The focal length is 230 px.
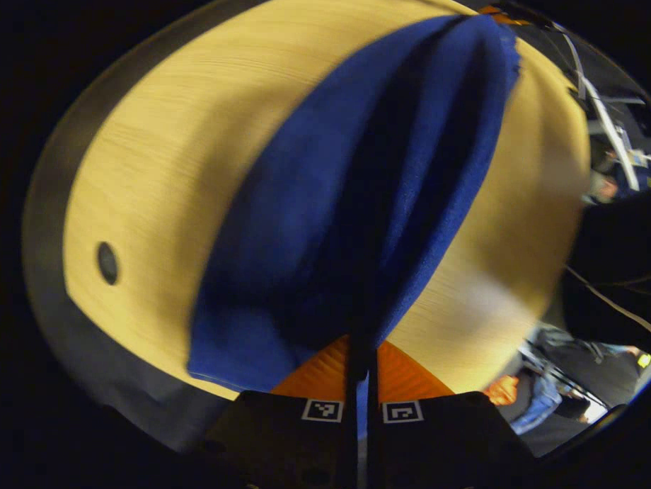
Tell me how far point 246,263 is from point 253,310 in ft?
0.145

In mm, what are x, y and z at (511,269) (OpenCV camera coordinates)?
(220, 35, 203)

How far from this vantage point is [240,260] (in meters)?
0.164

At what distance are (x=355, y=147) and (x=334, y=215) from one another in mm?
61

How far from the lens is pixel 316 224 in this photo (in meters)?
0.161

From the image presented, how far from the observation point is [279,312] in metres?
0.170

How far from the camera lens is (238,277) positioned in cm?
16.6

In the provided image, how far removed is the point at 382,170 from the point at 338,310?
0.124m

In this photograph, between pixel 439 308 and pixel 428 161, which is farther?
pixel 439 308

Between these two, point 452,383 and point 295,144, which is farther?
point 452,383

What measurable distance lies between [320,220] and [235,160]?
0.087 meters

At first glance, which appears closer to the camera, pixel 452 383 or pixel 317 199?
pixel 317 199

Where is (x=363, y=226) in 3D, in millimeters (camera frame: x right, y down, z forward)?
(27, -15, 160)

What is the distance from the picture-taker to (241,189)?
159mm

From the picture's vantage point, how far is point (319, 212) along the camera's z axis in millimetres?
159

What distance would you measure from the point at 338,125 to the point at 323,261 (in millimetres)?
117

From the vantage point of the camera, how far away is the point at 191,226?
16.4cm

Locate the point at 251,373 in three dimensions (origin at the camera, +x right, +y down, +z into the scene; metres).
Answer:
(-0.076, 0.136, 0.174)

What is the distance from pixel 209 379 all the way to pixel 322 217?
232 mm

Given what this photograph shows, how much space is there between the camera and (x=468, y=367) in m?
0.232

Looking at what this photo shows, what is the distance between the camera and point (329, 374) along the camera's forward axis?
0.310 ft
